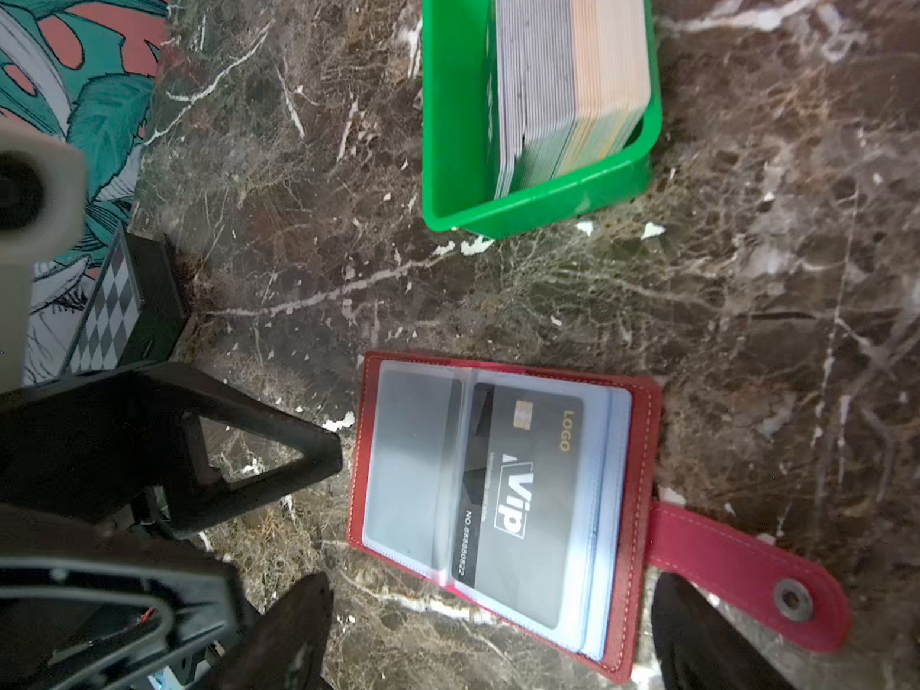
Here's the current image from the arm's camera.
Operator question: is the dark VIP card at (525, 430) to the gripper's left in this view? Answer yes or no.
no
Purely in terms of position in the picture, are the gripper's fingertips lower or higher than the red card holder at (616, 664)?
higher
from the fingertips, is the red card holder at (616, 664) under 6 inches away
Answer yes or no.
yes
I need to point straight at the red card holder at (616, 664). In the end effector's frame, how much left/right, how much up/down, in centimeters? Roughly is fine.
5 centimeters to the right / 7 centimeters down
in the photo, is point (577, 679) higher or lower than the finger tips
lower
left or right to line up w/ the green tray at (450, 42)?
left
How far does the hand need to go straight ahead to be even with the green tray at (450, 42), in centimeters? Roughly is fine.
17 centimeters
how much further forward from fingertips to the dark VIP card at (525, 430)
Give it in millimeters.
78 millimeters
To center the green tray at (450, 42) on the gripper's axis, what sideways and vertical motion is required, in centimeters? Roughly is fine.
1 centimeter to the left / 13 centimeters up
